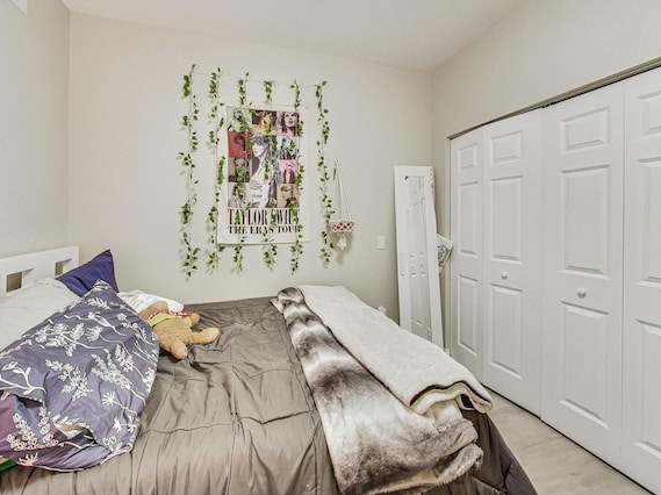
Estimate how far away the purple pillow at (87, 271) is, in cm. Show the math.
Edge pixels: (56, 278), (114, 268)
Real size ≈ 32.6 cm
Size in the image = √((114 − 56)² + (278 − 268)²) = 59 px
Focal length ≈ 300 px
Distance from the camera = focal length × real size / size in the image = 300 × 32.6 / 59 = 165.8 cm
